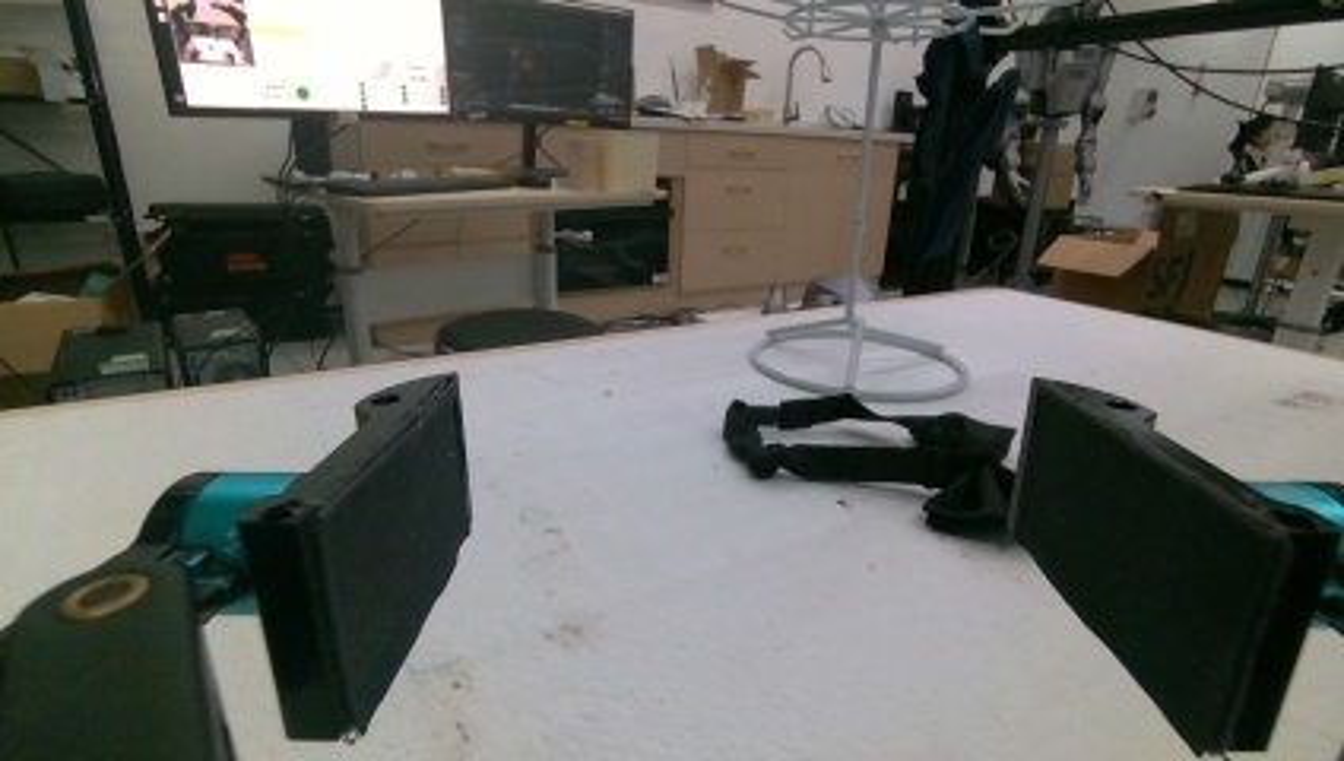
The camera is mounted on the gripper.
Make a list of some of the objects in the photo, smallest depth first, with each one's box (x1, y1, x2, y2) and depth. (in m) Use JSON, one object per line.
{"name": "black fabric strap", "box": [723, 393, 1014, 536], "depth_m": 0.277}
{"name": "black stool", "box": [434, 308, 602, 355], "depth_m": 1.290}
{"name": "computer monitor", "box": [146, 0, 450, 174], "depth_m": 1.435}
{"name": "black keyboard", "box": [323, 174, 514, 197], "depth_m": 1.499}
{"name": "cardboard box", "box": [0, 263, 136, 409], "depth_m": 1.749}
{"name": "computer monitor", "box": [444, 0, 634, 127], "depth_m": 1.801}
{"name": "cardboard box", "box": [1040, 209, 1239, 323], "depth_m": 2.036}
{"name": "wooden drawer cabinet", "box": [333, 120, 523, 171], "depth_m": 2.233}
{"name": "wooden drawer cabinet", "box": [361, 212, 529, 266], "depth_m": 2.367}
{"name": "wooden drawer cabinet", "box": [685, 133, 792, 171], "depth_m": 2.796}
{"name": "wooden drawer cabinet", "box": [685, 171, 789, 231], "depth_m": 2.894}
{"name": "cardboard box", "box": [697, 44, 758, 114], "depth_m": 3.038}
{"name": "wooden drawer cabinet", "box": [682, 228, 783, 292], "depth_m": 3.062}
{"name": "cardboard box", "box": [992, 143, 1075, 209], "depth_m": 3.457}

